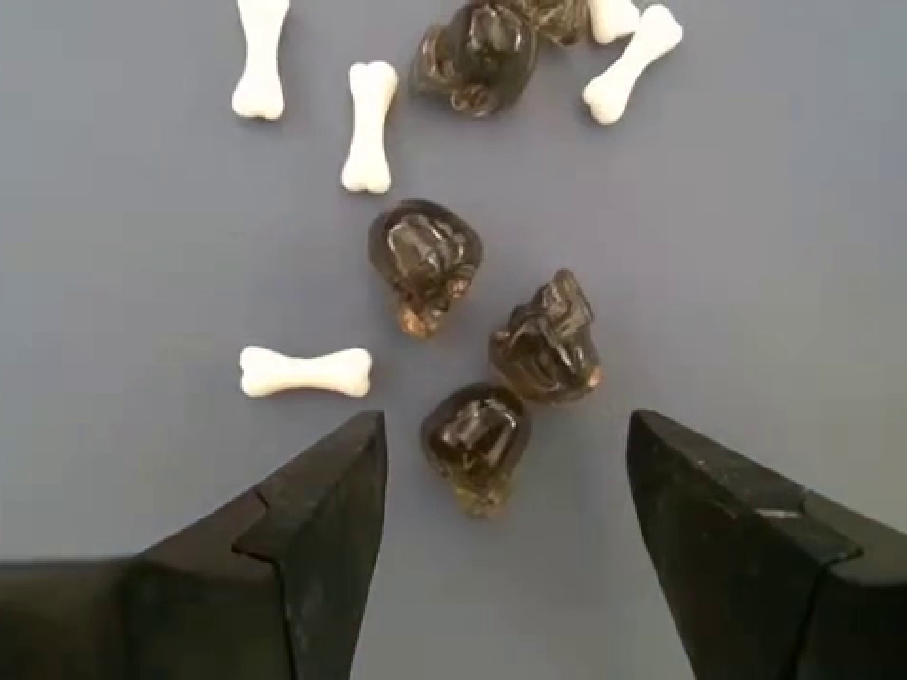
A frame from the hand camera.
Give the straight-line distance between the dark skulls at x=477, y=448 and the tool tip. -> 0.6 cm
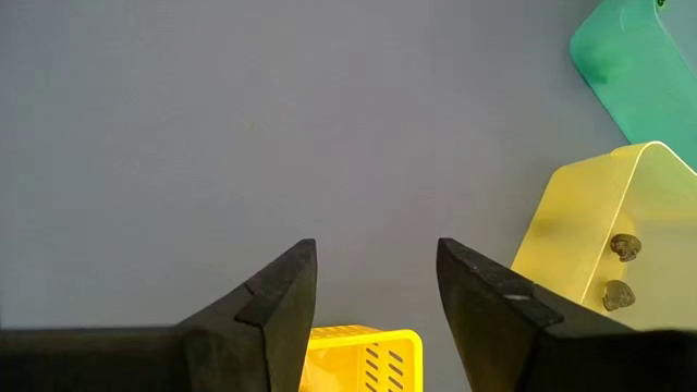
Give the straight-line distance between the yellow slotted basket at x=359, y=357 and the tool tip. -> 14.2 cm
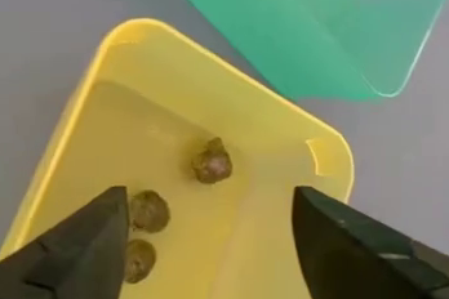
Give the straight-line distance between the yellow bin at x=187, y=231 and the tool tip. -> 11.6 cm
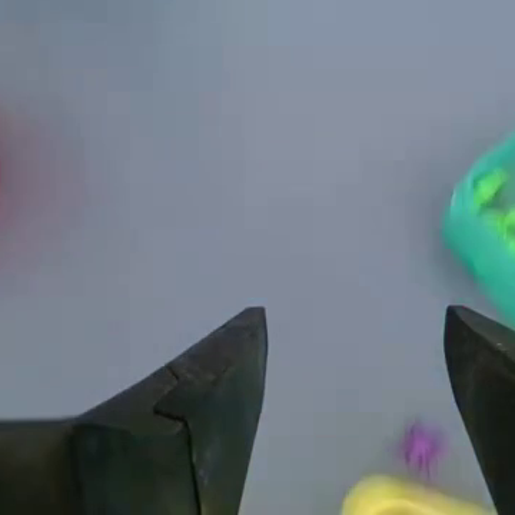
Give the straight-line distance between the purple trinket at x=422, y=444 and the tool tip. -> 18.0 cm
